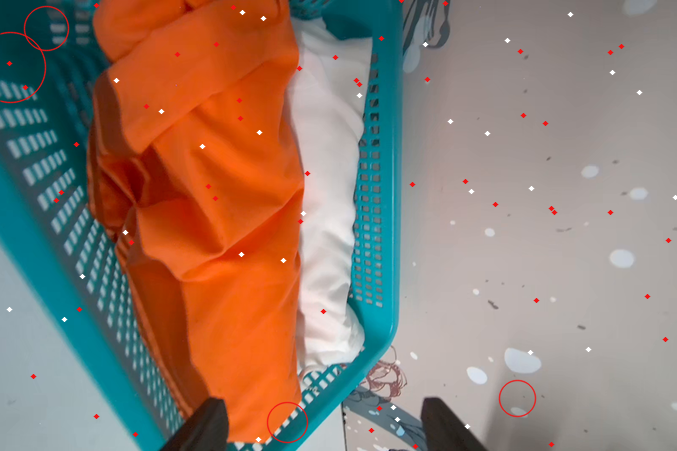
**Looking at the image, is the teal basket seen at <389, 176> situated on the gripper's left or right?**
right

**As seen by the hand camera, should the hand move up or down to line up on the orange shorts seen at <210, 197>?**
up

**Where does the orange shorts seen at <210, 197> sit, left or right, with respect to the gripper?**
left

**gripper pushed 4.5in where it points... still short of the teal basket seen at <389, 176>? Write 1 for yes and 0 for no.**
1

